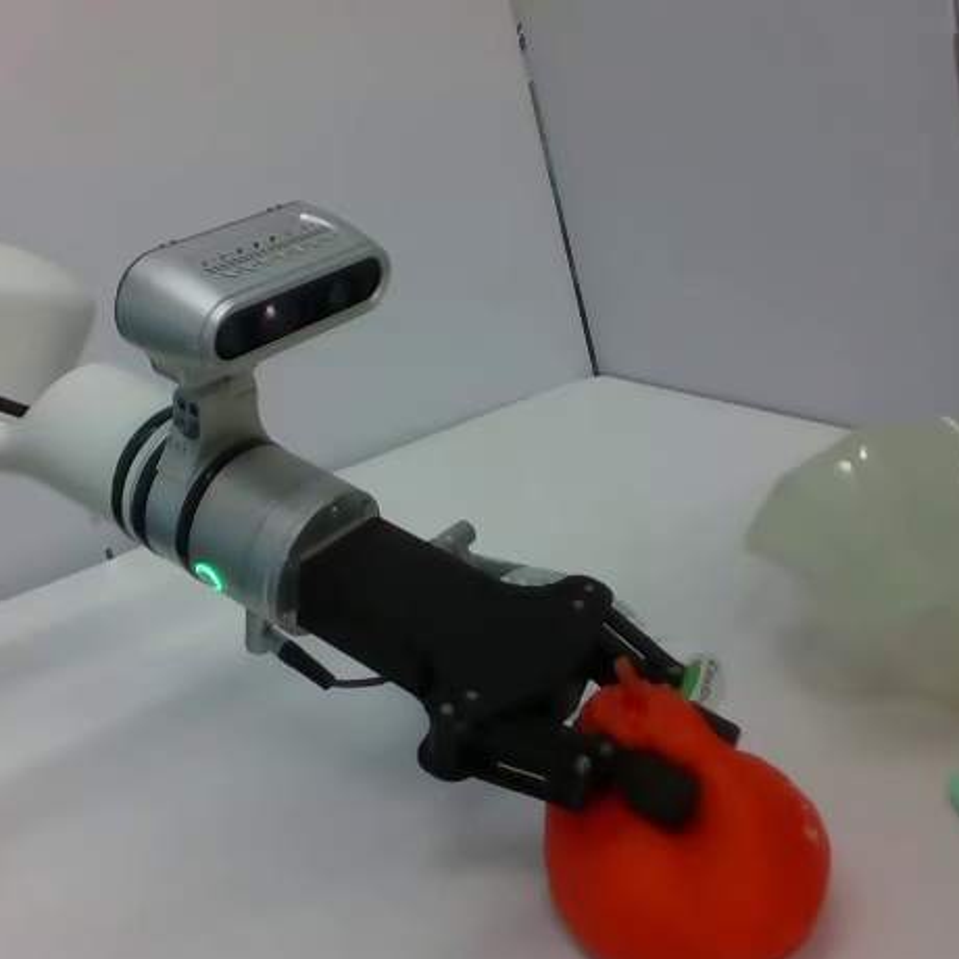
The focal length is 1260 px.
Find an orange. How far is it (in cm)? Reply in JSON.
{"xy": [695, 874], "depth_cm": 35.8}
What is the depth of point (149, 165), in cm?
86.2
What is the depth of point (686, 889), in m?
0.358
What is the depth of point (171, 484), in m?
0.467
